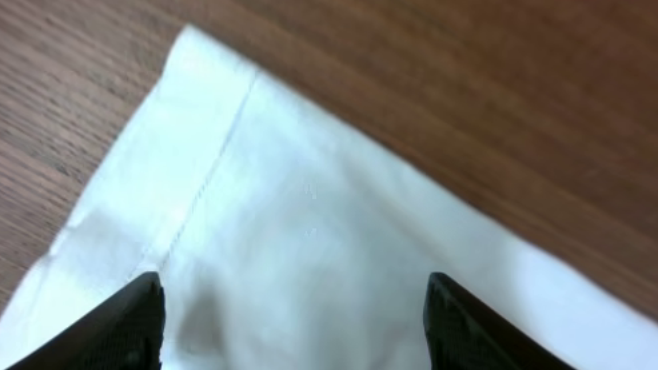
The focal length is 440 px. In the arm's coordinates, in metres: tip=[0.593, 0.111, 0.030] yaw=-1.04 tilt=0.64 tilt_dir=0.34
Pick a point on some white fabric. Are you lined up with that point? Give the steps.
White fabric: pixel (246, 199)
Where the gripper would land if lowered vertically: (278, 273)
Offset right in the picture ≈ -0.010 m
Offset up in the picture ≈ 0.022 m
Picture right, in the arm's axes = (cos(yaw), sin(yaw)) = (cos(-1.04), sin(-1.04)) = (0.506, -0.862)
Picture up, in the arm's axes = (-sin(yaw), cos(yaw)) = (0.862, 0.506)
Move = offset right × picture right + offset up × picture up = -0.010 × (0.506, -0.862) + 0.022 × (0.862, 0.506) = (0.014, 0.020) m
Goal = tip + move = (0.593, 0.111) + (0.014, 0.020) = (0.607, 0.131) m
Distance to move = √(0.014² + 0.020²) = 0.024 m
Lined up (within 0.02 m)? 0.024 ≥ 0.02, so no
